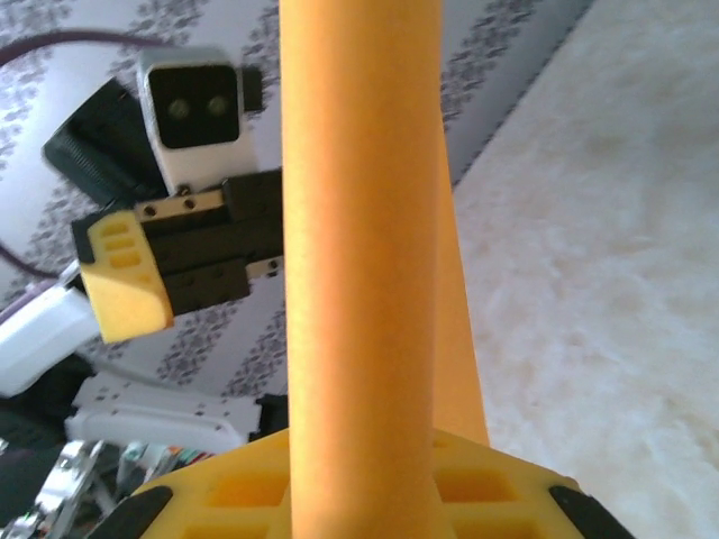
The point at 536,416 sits 0.39 m from the camera.
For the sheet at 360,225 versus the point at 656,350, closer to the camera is the sheet at 360,225.
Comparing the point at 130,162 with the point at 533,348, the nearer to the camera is the point at 130,162.
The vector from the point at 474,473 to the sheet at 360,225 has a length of 0.05 m.
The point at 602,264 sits 0.41 m from the camera.
